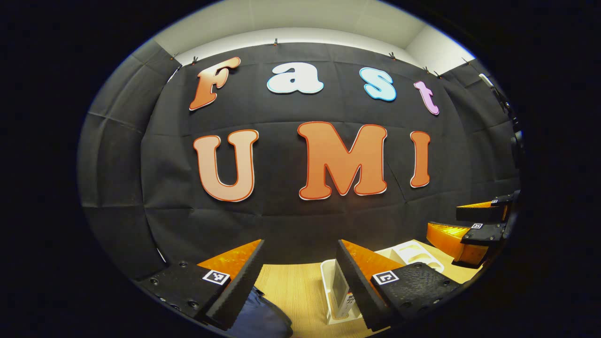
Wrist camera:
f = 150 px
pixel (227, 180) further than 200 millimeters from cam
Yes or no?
yes

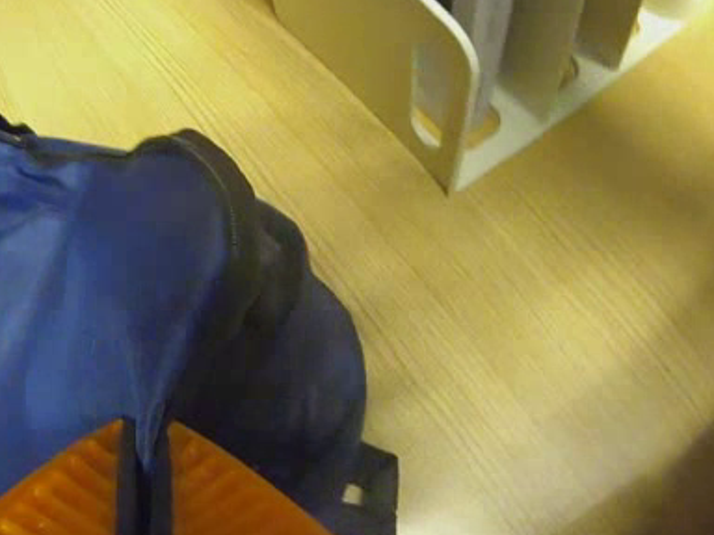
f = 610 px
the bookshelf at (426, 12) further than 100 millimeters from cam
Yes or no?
yes

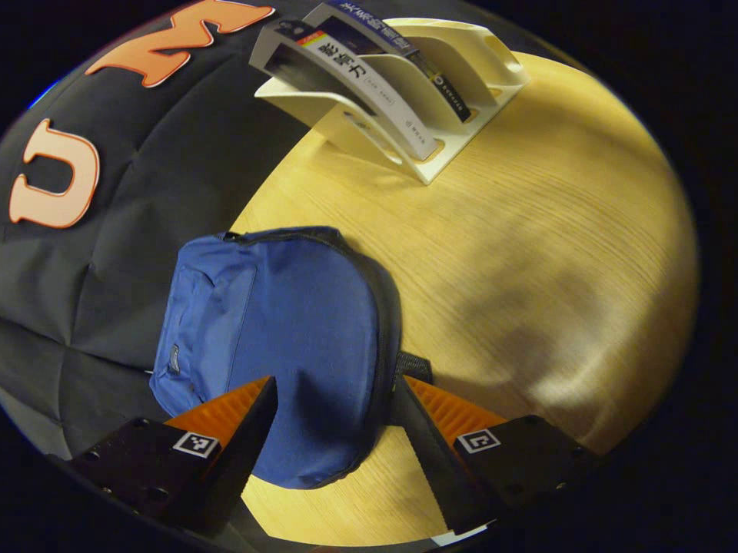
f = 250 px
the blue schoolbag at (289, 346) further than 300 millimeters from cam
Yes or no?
no

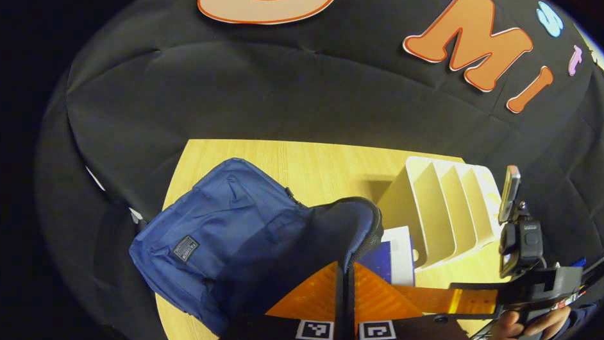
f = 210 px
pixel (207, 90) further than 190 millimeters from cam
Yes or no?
yes

